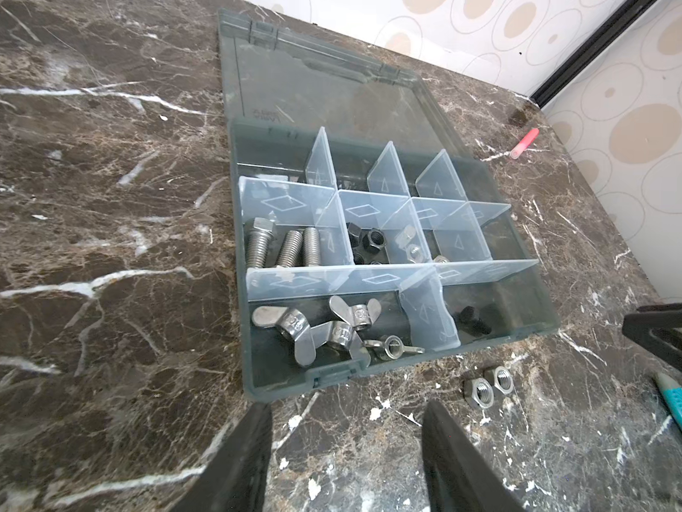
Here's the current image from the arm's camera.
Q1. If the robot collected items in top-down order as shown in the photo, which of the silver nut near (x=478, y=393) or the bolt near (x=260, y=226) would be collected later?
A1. The silver nut.

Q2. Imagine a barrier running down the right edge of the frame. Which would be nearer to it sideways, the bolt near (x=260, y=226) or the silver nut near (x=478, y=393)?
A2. The silver nut.

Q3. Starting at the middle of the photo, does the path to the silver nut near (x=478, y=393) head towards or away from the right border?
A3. Towards.

